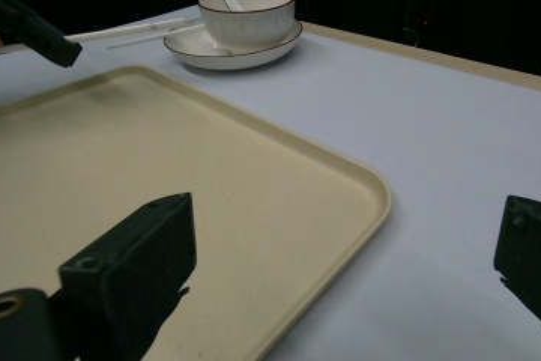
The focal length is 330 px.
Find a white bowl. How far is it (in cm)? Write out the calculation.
Pixel: (253, 29)
Endpoints: (205, 25), (292, 25)
Apparent span = 292 − 205 = 87 px
Actual span ≈ 10.2 cm
Distance = focal length × actual span ÷ apparent span = 330 × 10.2 ÷ 87 = 38.7 cm
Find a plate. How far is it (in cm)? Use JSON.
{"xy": [190, 54], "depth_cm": 37.8}
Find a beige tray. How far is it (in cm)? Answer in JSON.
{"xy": [123, 139], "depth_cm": 29.8}
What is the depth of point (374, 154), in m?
0.274
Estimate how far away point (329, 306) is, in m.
0.178
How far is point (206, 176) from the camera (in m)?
0.254
